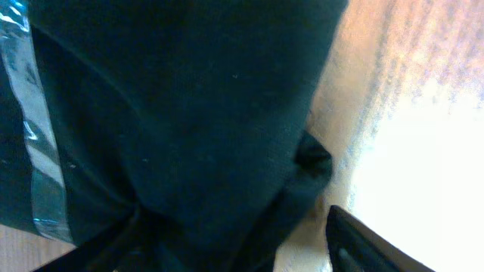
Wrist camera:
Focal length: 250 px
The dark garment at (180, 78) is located 5.9 cm from the end effector's fingertips.
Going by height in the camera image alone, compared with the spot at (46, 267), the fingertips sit higher.
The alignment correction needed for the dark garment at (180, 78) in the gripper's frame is 2.0 cm to the left and 5.4 cm up.
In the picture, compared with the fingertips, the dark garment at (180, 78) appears higher.
